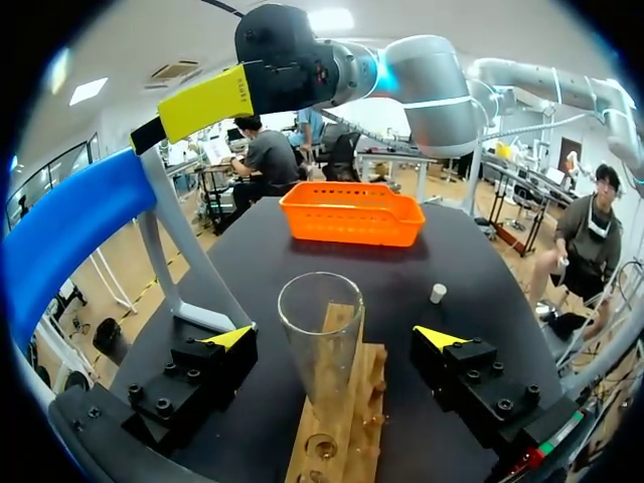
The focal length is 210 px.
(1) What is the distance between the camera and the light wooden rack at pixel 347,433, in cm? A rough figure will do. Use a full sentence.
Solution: The light wooden rack at pixel 347,433 sits 11 centimeters from the camera.
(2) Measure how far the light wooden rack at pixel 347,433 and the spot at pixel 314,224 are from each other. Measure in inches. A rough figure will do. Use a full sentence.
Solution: In the real scene, the light wooden rack at pixel 347,433 and the spot at pixel 314,224 are separated by 15 inches, point to point.
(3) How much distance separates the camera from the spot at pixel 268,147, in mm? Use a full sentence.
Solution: In this image, the depth of the spot at pixel 268,147 is roughly 1462 millimeters.
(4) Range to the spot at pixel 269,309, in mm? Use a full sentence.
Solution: Seen from the camera, the spot at pixel 269,309 lies at a depth of 311 millimeters.
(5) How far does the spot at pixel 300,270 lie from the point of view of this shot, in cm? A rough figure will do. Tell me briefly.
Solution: The spot at pixel 300,270 sits 38 centimeters from the camera.
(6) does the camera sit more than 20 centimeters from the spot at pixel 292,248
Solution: Yes
